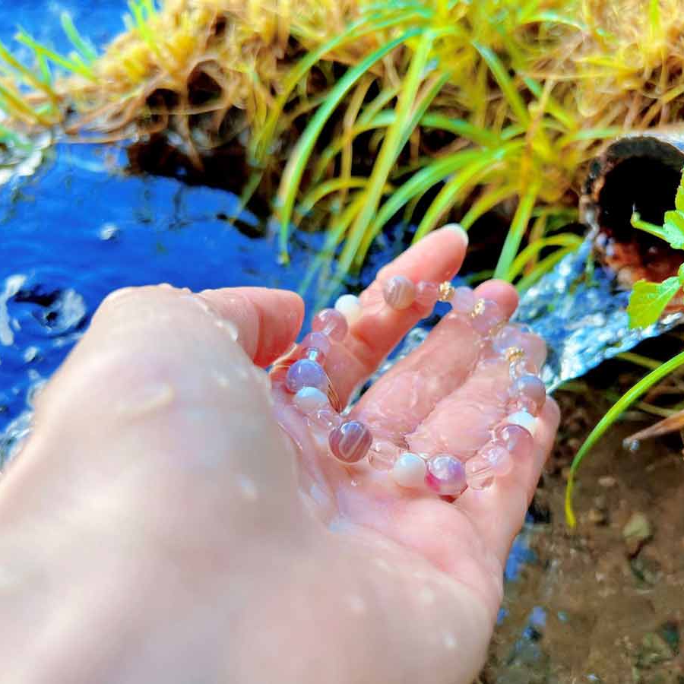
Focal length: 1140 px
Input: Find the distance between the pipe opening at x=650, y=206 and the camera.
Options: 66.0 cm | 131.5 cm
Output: 66.0 cm
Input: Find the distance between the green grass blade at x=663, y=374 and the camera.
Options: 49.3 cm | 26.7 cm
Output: 49.3 cm
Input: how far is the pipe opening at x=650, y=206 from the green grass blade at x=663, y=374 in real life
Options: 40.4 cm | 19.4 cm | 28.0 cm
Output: 19.4 cm
